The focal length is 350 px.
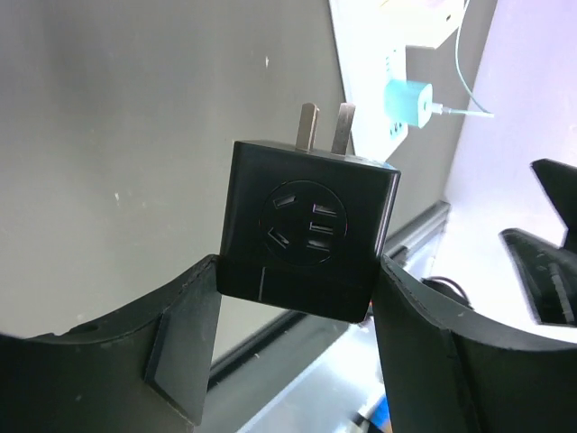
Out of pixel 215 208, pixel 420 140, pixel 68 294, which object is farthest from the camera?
pixel 420 140

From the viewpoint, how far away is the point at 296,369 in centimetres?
54.1

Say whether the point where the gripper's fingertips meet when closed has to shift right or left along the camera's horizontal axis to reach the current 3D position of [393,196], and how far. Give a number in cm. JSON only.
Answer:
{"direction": "right", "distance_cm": 3.3}

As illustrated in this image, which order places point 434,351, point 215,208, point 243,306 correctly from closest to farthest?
1. point 434,351
2. point 215,208
3. point 243,306

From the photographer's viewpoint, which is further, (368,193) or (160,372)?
(368,193)

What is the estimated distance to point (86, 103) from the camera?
0.668ft

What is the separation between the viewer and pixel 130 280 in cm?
27.2

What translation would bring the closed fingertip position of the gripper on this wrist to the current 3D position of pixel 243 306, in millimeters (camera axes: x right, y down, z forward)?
(-56, 80, 244)

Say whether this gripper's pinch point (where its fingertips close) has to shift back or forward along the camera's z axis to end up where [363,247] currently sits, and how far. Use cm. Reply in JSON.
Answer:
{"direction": "back", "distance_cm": 2.6}

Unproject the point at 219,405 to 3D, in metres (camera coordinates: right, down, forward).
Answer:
(-0.090, 0.229, 0.425)

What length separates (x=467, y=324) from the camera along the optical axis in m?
0.074

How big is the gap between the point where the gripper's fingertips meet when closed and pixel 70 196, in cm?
15.8

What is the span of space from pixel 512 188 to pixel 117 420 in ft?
2.678

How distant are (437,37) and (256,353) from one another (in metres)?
0.400

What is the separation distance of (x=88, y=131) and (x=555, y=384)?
9.42 inches

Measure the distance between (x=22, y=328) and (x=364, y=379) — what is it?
30.93 inches

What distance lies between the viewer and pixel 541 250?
0.810 feet

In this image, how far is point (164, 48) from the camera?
0.735 ft

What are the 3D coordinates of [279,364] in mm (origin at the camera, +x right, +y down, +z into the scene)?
(-19, 210, 499)

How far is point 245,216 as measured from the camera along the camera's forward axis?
0.125 meters

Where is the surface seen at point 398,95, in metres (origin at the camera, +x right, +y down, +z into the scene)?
(0.111, -0.128, 0.367)

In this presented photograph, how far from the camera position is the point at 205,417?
411 mm

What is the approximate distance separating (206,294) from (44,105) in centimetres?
15.3

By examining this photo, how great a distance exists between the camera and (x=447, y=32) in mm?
310

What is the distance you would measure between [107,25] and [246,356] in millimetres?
378

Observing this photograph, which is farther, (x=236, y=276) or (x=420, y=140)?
(x=420, y=140)

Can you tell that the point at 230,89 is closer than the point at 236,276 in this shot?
No
